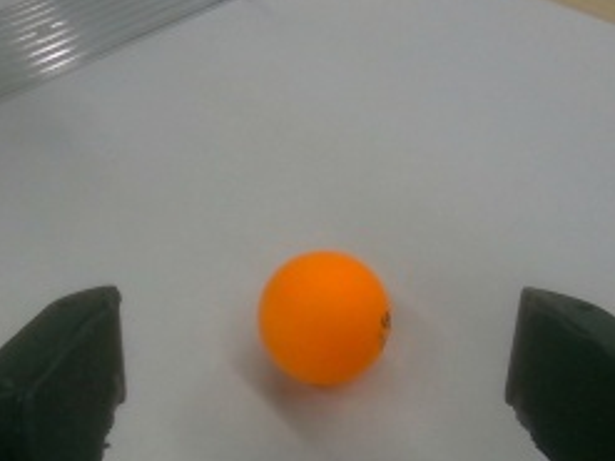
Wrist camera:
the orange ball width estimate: 0.038 metres
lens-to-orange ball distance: 0.153 metres
